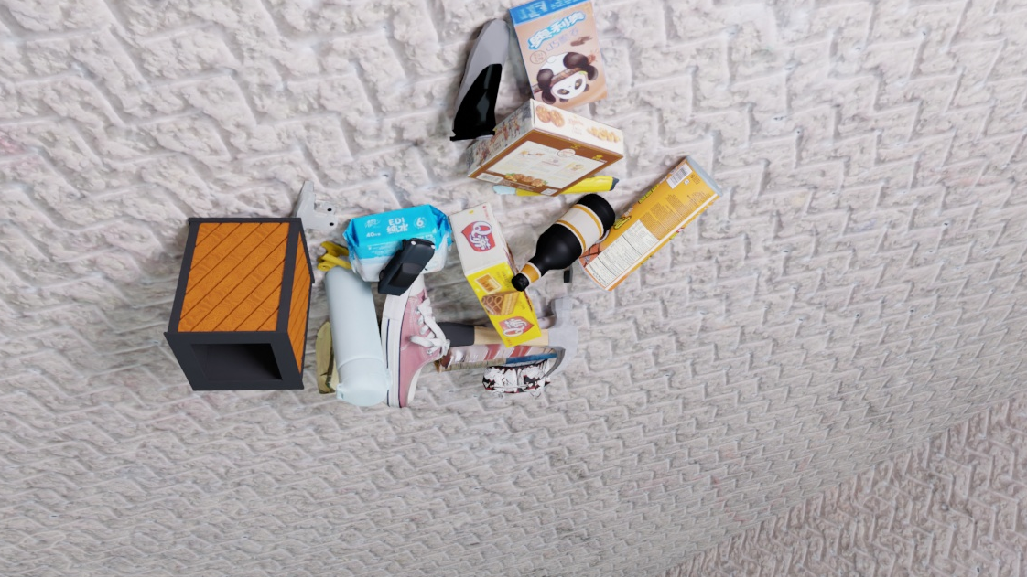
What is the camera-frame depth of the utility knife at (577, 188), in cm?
116.1
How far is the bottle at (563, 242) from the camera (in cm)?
116.4
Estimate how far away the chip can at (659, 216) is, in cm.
120.7
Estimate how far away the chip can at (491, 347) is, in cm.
142.3
